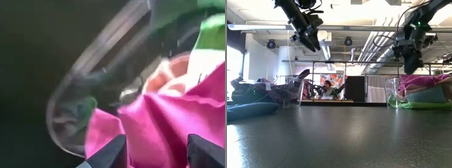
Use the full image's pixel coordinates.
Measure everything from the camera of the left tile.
Pointing the fingers straight at the magenta towel at 155,142 calls for a shift of 0.0 cm to the left and 1.5 cm down.
Counting only the direction the gripper points, the magenta towel at 155,142 is ahead of the jaw tips by 2.5 cm.
